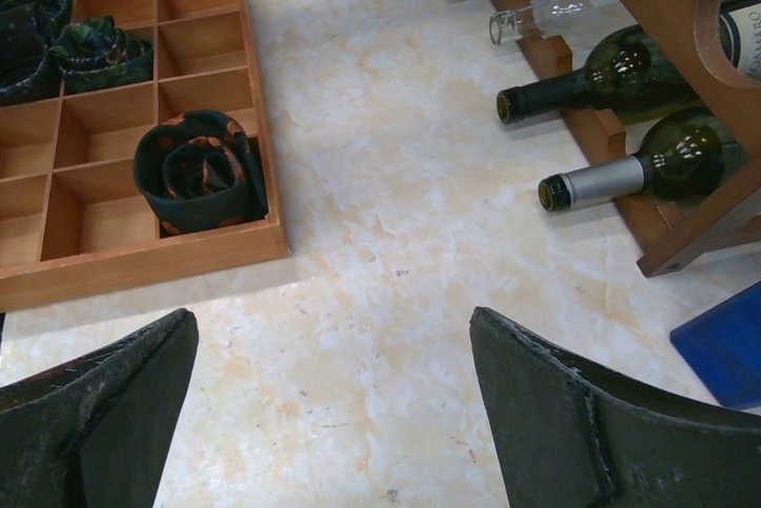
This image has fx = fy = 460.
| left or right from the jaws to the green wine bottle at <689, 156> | right |
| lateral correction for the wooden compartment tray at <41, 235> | left |
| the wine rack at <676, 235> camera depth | 0.307 meters |
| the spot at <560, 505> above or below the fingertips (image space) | below |
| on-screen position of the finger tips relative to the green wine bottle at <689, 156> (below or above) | below |
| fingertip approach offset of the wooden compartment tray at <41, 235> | 0.145 meters |
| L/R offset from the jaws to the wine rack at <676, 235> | 0.229 meters right |
